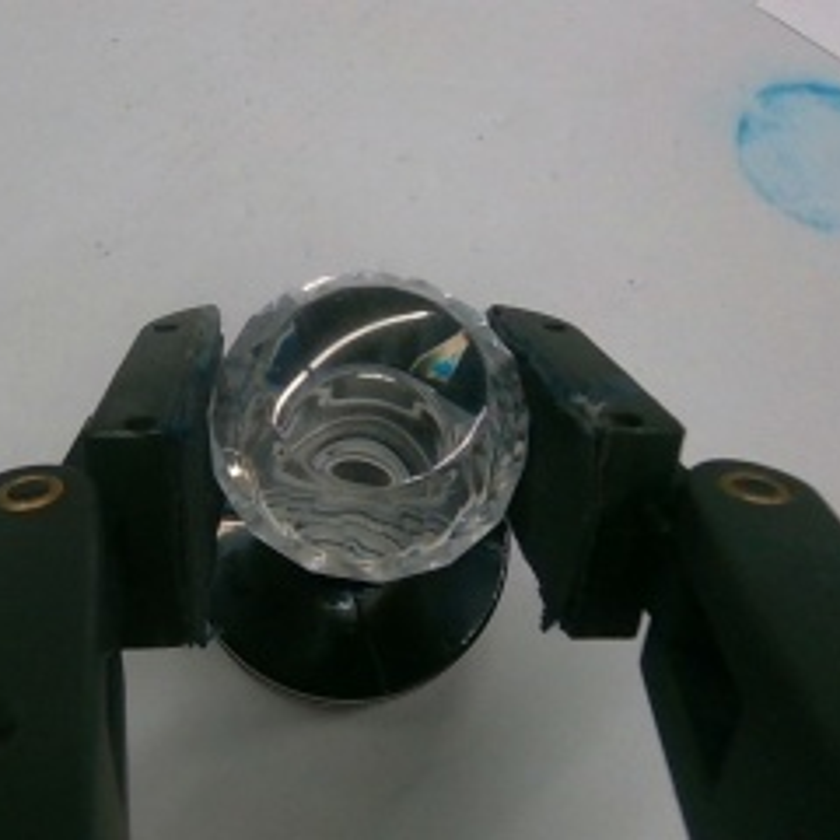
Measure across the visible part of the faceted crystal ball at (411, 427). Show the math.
Actual size: about 3.7 cm
Endpoints: (211, 427), (526, 427)
Size in the image = 526 - 211 = 315 px
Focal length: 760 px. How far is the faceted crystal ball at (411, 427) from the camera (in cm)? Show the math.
Depth = focal length * actual size / size in the image = 760 * 3.7 / 315 = 8.9 cm
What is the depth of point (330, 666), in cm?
10.4
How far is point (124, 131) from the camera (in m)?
0.186
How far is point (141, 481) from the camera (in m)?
0.080
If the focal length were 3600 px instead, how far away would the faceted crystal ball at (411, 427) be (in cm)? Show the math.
Depth = focal length * actual size / size in the image = 3600 * 3.7 / 315 = 42.3 cm
